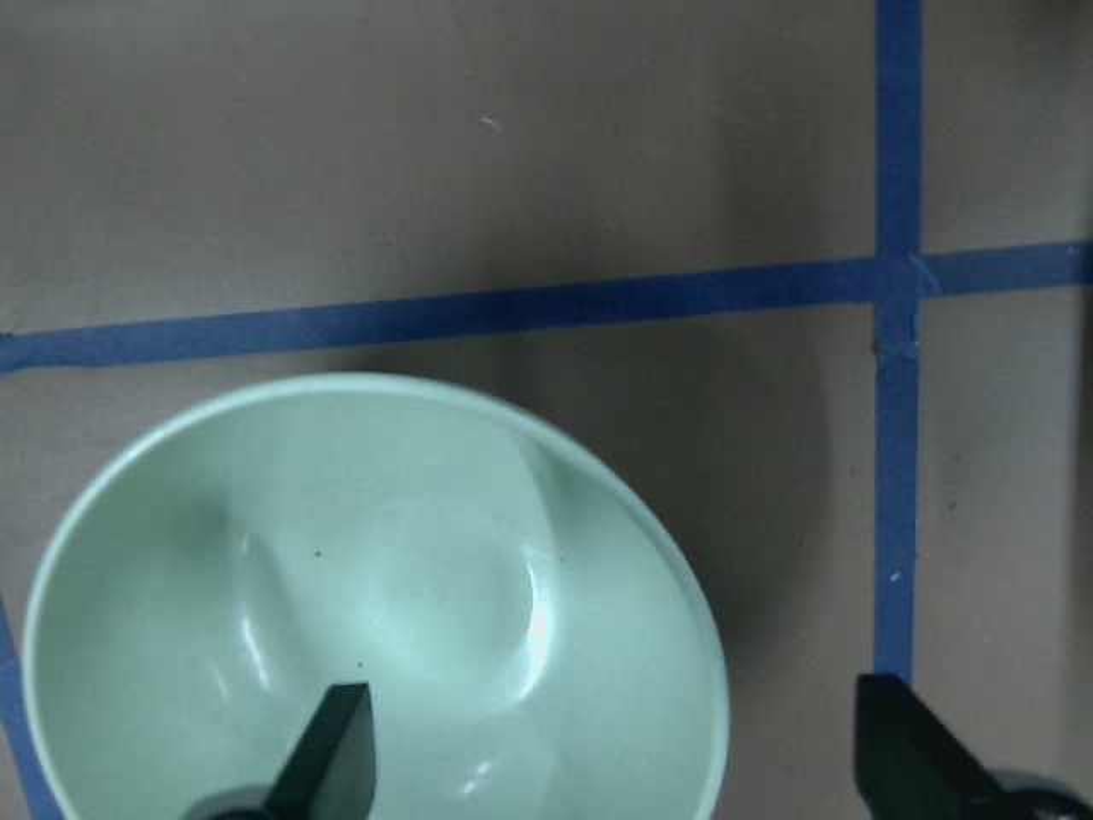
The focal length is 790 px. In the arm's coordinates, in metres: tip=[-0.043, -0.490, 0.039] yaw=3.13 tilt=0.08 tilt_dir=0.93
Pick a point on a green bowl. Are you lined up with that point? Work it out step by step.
Green bowl: pixel (407, 537)
Going straight down, the gripper lands at: (606, 653)
Error right in the picture ≈ -0.048 m
Error up in the picture ≈ 0.021 m
Picture right, in the arm's axes = (cos(yaw), sin(yaw)) = (cos(3.13), sin(3.13)) = (-1.000, 0.012)
Picture up, in the arm's axes = (-sin(yaw), cos(yaw)) = (-0.012, -1.000)
Move = error right × picture right + error up × picture up = -0.048 × (-1.000, 0.012) + 0.021 × (-0.012, -1.000) = (0.048, -0.022) m
Goal = tip + move = (-0.043, -0.490) + (0.048, -0.022) = (0.005, -0.512) m
Length of the move = √(0.048² + (-0.022)²) = 0.053 m
Lined up (within 0.02 m)? 0.053 ≥ 0.02, so no
